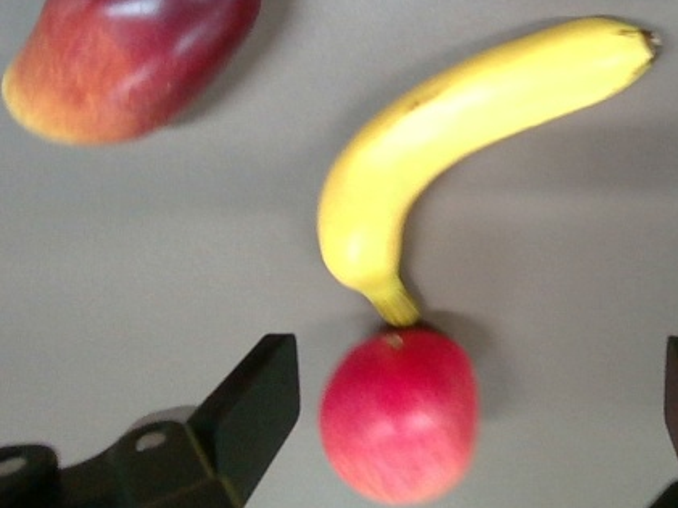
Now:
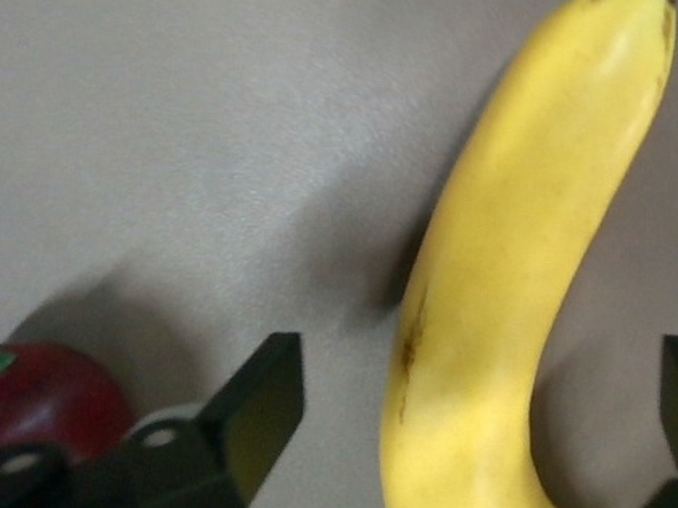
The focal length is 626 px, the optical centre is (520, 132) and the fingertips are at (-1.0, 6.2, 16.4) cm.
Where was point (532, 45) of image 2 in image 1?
[575, 26]
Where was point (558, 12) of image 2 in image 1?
[598, 22]
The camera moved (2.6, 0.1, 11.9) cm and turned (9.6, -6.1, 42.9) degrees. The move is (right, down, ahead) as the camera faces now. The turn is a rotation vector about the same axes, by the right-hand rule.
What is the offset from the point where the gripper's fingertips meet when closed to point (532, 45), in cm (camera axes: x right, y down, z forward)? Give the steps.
Same point in image 1: (575, 26)
Lens distortion: small
Without the rotation = (575, 26) rotated by (-9.6, 6.1, -42.9) degrees = (586, 89)
Shift in x = 586 - 532 = 54 px
Pixels from centre = 586 - 520 = 66 px
Depth = (focal length · move right - pixels from centre · move ahead) / shift = (626 · 2.6 - 66 · 11.9) / 54 = (1627.6 - 785.4) / 54 = 842.2 / 54 = 15.6 cm
Right of the camera = (x - centre x) · depth / focal length = (532 - 520) · 15.6 / 626 = 0.3 cm
Down from the camera = (y - centre y) · depth / focal length = (45 - 132) · 15.6 / 626 = -2.2 cm
From the fingertips = (right, down, depth) - fingertips = (0.3, -2.2, 15.6) - (-1.0, 6.2, 16.4) = (1.3, -8.4, -0.8) cm
Would the fingertips close on that exact spot? no
